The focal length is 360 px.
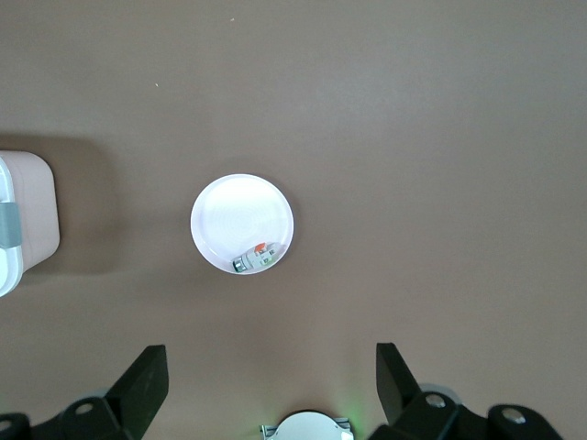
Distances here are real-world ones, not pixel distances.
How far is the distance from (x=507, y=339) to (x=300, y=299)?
16.54 inches

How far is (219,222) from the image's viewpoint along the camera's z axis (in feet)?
2.124

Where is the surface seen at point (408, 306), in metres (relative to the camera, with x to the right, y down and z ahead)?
(0.218, 0.165, 0.684)

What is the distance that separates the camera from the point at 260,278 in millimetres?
675

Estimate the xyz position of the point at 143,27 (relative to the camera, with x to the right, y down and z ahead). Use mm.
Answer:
(-253, -323, 586)

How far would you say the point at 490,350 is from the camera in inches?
27.65

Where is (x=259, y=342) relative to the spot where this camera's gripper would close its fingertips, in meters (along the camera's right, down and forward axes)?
(-0.061, 0.180, 0.538)

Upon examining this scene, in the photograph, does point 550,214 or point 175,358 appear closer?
point 550,214

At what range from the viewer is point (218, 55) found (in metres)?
0.594

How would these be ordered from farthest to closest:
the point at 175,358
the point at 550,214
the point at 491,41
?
the point at 175,358 → the point at 550,214 → the point at 491,41

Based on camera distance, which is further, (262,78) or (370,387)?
(370,387)

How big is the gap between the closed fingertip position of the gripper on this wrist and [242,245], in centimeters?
49.8

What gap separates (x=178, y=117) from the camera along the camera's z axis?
61.6 centimetres

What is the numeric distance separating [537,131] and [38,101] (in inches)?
34.28

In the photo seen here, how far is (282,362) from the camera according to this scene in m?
0.711

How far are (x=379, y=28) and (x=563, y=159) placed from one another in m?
0.399

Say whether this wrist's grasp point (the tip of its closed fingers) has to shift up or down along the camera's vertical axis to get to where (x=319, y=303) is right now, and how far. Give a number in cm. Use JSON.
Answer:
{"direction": "down", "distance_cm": 9.9}

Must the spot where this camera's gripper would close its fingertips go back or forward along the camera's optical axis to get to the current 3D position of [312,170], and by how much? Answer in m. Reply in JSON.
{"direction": "forward", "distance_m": 0.468}

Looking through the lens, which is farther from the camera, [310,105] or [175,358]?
[175,358]

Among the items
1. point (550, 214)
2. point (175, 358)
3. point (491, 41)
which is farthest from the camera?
point (175, 358)

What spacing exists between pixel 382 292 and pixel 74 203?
599mm

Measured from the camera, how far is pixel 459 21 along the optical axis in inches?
22.78

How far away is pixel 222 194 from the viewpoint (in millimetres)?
637

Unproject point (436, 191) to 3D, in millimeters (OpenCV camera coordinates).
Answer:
(253, -55, 637)

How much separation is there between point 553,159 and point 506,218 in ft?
0.423

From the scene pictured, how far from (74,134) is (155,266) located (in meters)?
0.274

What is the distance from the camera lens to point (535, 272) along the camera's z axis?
668mm
